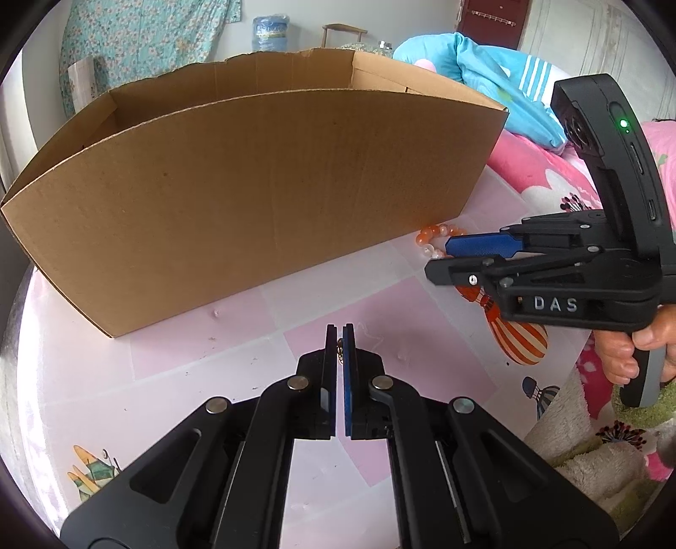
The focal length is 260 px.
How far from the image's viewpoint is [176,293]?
0.12 m

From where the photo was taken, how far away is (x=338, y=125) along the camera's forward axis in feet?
0.30

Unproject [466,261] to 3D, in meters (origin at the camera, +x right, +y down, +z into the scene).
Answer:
(0.073, -0.005, 0.139)

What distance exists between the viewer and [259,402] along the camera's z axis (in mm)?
67

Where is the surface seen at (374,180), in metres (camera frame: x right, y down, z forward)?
(0.018, -0.046, 0.128)

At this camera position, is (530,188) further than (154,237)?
Yes

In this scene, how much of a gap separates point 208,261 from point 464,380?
0.15 m

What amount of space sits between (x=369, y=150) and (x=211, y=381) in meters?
0.14

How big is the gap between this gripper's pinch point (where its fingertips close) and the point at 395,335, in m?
0.04

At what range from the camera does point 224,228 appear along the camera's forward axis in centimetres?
10.5

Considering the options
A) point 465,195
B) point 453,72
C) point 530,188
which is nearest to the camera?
point 465,195

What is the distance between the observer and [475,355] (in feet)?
0.46

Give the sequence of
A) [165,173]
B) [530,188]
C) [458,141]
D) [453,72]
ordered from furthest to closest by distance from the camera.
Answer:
[453,72] → [530,188] → [458,141] → [165,173]

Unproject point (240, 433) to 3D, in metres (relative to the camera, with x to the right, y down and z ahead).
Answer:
(-0.030, 0.050, 0.063)

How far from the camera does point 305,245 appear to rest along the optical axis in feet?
0.47

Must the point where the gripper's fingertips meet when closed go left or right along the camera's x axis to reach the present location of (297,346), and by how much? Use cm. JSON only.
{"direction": "left", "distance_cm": 2.3}

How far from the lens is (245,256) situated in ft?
0.41

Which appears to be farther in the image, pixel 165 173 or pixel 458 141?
pixel 458 141

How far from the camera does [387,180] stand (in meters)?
0.13

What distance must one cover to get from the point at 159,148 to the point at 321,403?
0.10 m

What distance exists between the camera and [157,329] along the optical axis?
4.89 inches

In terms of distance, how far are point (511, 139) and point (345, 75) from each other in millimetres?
311

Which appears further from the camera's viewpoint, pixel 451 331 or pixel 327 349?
pixel 451 331

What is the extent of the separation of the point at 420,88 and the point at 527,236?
0.540 ft

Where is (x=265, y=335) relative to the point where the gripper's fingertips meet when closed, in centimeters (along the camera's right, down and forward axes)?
(-4.1, 0.2, 0.4)

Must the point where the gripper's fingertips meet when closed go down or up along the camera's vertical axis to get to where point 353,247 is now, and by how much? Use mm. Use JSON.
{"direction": "up", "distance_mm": 49}
